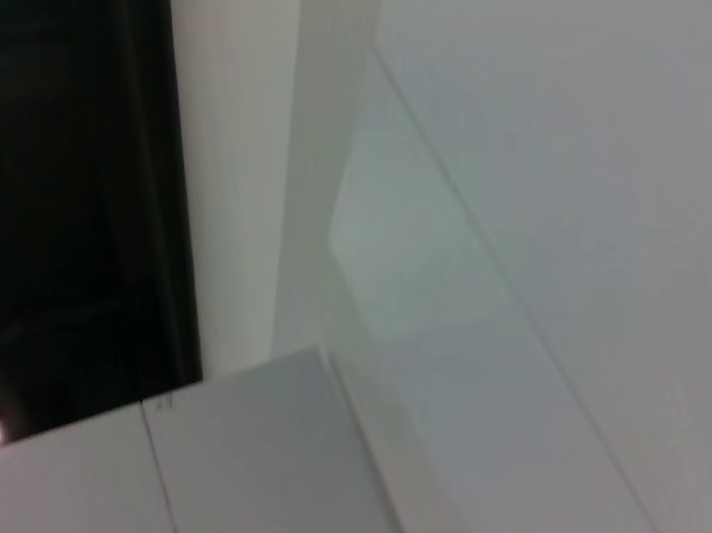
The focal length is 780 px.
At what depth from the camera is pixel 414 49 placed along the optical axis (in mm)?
777

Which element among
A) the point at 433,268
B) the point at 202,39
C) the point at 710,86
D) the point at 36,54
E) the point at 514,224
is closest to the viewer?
the point at 710,86

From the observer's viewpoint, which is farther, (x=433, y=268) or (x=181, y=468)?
(x=181, y=468)

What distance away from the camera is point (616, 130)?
0.534 meters

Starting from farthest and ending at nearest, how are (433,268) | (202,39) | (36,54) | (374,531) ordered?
1. (36,54)
2. (202,39)
3. (374,531)
4. (433,268)

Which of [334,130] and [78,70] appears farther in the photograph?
[78,70]

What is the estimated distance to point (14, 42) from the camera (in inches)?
108.37

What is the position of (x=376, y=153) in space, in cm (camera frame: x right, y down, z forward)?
(2.4, -13.7, 95.0)

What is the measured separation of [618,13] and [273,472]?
1201mm

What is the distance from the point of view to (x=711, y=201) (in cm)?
47.5

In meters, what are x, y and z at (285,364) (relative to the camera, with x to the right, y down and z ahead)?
(-0.147, 0.203, 1.625)

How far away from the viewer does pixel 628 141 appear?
52.8cm

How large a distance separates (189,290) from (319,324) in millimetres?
2038

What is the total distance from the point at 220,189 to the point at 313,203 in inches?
38.35

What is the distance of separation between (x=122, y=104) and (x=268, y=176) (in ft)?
4.473

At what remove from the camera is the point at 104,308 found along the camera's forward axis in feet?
14.505

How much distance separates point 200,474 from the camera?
151.4 cm

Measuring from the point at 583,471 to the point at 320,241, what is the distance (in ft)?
2.762

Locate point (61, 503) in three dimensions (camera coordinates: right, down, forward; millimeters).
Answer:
(-552, 447, 1486)

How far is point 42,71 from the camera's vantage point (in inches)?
113.32

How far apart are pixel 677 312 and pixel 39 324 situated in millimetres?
4314

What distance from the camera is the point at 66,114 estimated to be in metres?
3.169

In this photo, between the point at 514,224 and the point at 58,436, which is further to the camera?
the point at 58,436
